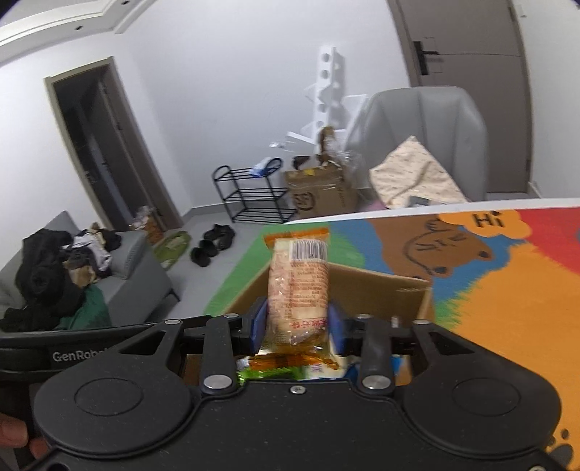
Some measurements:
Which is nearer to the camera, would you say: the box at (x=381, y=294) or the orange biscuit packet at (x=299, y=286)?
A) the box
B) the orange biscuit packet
B
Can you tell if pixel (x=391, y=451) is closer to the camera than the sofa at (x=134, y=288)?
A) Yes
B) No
A
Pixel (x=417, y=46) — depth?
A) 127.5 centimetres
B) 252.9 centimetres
A
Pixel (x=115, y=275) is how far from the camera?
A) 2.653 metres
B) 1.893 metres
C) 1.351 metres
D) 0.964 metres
C
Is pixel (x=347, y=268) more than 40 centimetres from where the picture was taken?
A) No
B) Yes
A
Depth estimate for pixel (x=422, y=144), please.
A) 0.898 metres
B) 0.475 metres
A
